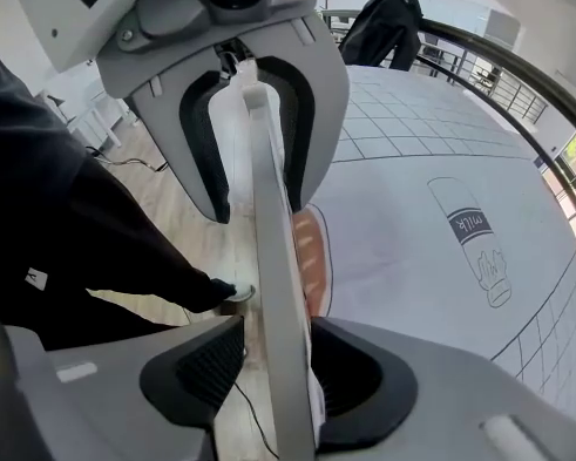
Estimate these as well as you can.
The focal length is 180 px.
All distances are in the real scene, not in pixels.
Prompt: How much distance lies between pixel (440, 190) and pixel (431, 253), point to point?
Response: Looks like 105 mm.

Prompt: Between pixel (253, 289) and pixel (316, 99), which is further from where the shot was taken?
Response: That would be pixel (253, 289).

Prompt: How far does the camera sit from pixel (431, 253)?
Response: Roughly 165 mm.

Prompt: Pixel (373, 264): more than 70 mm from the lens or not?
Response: Yes.

